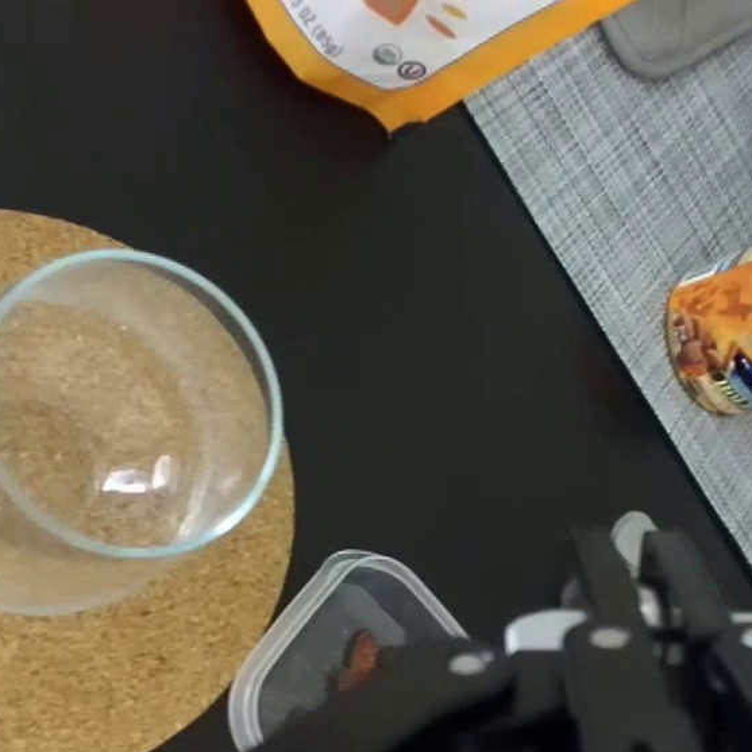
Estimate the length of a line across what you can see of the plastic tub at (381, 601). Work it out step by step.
Physical size ≈ 7.9 cm
Edges: (233, 682), (423, 583)
Size in the image = √((423 - 233)² + (682 - 583)²) = 214 px
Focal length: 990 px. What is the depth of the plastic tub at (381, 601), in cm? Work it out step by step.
Distance from the camera = focal length · physical size / size in the image = 990 · 7.9 / 214 = 36.5 cm
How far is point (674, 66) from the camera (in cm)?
54.1
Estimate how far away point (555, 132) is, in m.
0.489
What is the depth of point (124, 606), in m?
0.325
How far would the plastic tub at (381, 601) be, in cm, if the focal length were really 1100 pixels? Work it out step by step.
Distance from the camera = focal length · physical size / size in the image = 1100 · 7.9 / 214 = 40.6 cm
